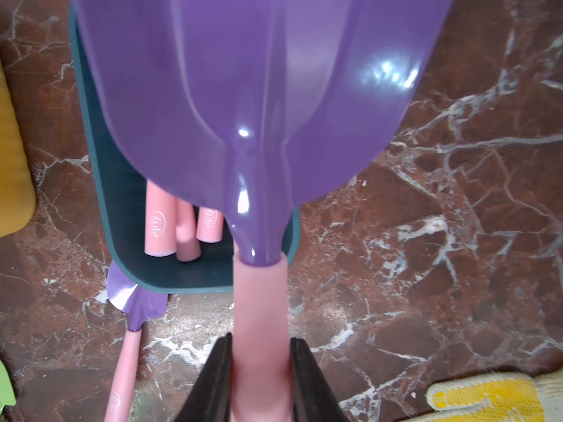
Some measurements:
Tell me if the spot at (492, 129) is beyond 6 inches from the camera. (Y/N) Y
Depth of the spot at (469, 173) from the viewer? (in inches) 10.4 inches
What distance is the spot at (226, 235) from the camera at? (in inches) 10.1 inches
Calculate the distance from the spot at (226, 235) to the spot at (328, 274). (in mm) 122 millimetres
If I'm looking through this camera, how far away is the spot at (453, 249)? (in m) 0.276 metres
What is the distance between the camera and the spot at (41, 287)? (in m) 0.261 metres
